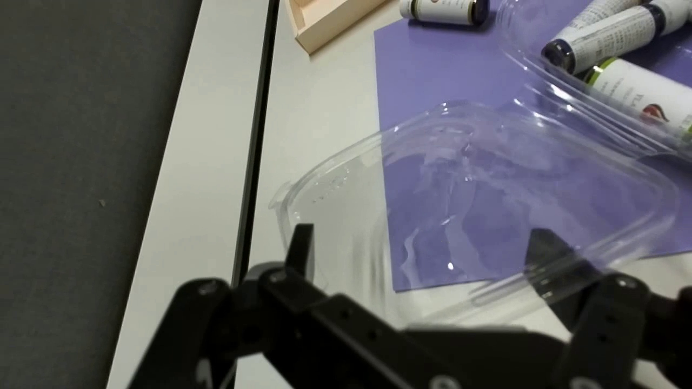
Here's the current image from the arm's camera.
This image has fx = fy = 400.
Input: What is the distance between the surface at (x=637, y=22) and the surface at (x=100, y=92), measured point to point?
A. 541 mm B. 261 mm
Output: A.
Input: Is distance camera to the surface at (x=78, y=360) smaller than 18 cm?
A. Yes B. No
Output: B.
